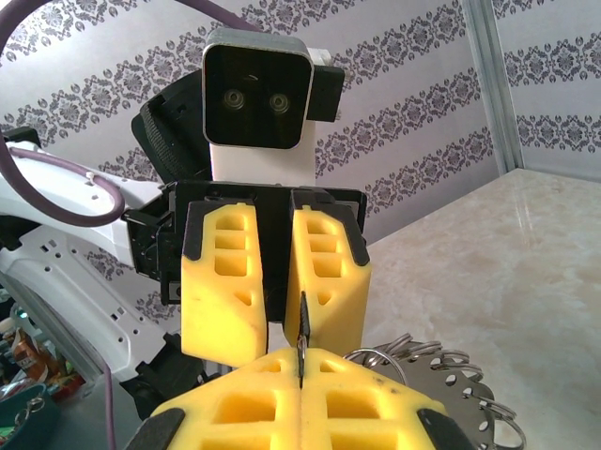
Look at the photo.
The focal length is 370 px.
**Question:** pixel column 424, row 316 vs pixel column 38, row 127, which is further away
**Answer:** pixel column 38, row 127

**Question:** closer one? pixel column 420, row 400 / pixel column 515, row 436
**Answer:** pixel column 420, row 400

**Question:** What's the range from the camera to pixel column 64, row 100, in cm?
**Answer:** 62.7

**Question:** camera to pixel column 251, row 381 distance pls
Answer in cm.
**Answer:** 7.4

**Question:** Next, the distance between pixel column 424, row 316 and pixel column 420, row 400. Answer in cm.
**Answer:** 49.7

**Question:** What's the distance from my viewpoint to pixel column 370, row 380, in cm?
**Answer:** 7.3

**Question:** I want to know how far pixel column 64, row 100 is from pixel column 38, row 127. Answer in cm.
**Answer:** 6.4

